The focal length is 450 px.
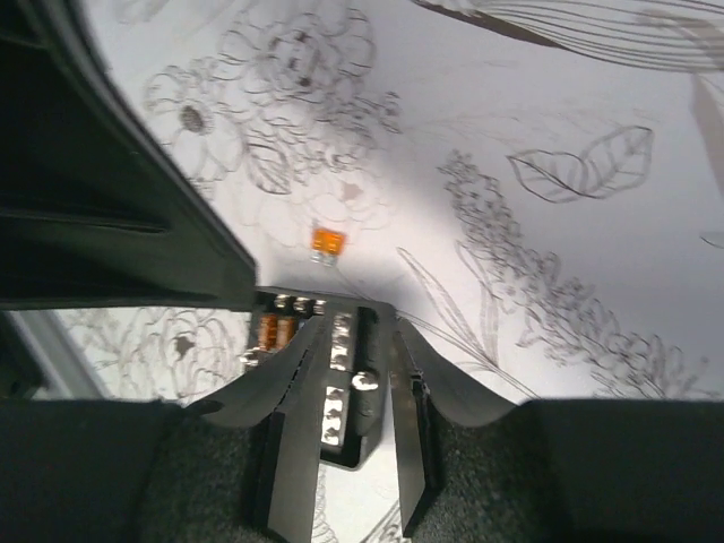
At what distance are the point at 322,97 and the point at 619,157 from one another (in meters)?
0.17

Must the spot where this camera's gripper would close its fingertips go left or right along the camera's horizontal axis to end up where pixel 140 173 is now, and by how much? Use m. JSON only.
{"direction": "left", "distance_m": 0.055}

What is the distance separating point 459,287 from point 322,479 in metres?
0.14

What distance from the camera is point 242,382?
0.09m

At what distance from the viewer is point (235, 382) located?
88 mm

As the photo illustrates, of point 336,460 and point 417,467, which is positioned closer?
point 417,467

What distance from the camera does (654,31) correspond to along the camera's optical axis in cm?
21.4

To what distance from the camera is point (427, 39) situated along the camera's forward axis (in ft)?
0.82

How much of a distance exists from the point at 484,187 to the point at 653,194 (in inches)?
3.14

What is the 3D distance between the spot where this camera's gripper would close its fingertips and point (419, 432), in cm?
7.6

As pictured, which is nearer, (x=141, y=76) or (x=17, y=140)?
(x=17, y=140)

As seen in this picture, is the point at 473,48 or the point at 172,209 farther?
the point at 473,48

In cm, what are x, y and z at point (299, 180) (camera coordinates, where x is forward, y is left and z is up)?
(27.4, 4.1, 5.8)

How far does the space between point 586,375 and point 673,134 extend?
12.3cm

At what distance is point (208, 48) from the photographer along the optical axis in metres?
0.30

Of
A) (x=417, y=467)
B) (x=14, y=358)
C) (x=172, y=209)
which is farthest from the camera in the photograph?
(x=14, y=358)

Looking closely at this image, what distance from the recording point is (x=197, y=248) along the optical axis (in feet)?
0.43

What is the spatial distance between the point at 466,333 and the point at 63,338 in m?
0.30

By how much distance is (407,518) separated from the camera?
0.301 feet

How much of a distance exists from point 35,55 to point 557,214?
0.705 ft

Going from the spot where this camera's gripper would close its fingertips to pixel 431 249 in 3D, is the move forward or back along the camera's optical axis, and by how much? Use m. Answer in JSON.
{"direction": "forward", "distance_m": 0.098}

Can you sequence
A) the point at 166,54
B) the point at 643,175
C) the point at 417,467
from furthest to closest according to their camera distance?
the point at 166,54
the point at 643,175
the point at 417,467

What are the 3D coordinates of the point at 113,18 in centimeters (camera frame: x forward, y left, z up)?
(32.8, 18.8, 19.1)

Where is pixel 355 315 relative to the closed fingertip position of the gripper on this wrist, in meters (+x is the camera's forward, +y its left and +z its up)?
(0.084, -0.001, -0.003)

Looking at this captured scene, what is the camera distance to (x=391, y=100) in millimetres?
256

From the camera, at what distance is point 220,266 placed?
137 millimetres

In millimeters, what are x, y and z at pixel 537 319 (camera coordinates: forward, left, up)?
(228, -89, -23)
